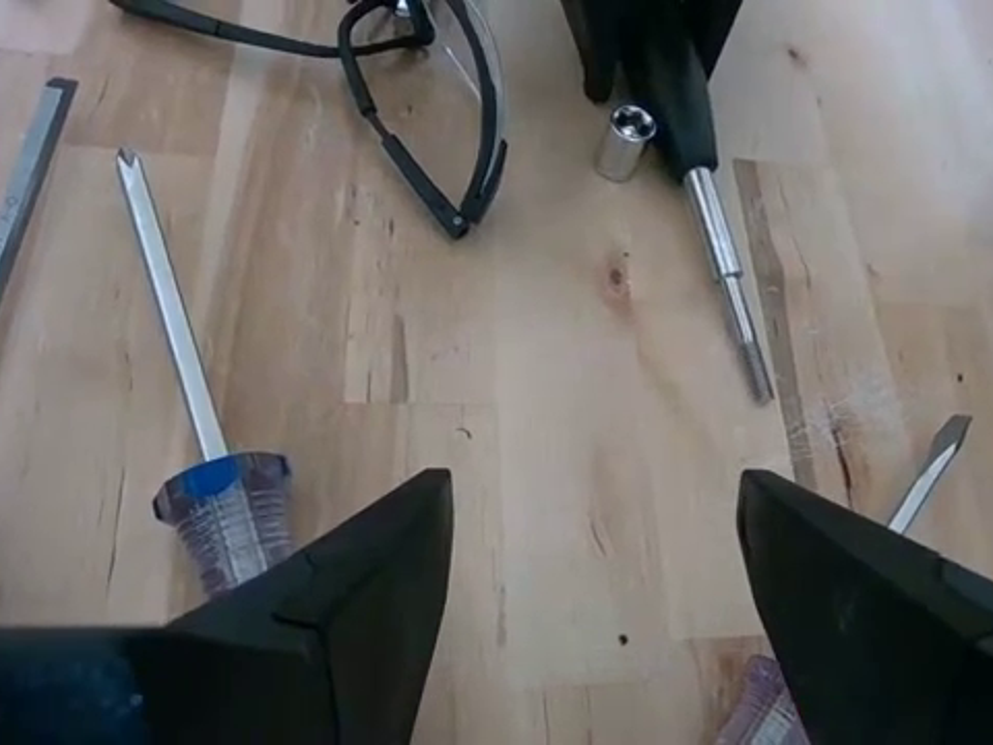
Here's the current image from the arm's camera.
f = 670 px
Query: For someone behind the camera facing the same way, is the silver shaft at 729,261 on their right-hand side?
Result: yes
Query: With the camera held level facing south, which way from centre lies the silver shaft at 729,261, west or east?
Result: west
